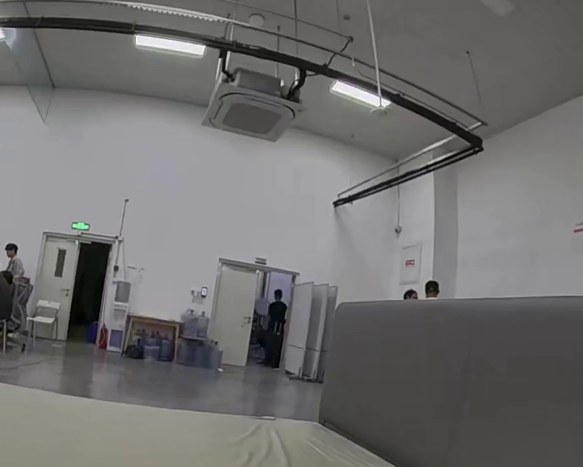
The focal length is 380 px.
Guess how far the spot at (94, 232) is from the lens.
649.2 centimeters

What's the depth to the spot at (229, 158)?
792.0 centimeters

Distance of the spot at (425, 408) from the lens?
97.8 centimeters

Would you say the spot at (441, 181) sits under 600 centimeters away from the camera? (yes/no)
no

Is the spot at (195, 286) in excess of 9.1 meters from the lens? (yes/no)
no

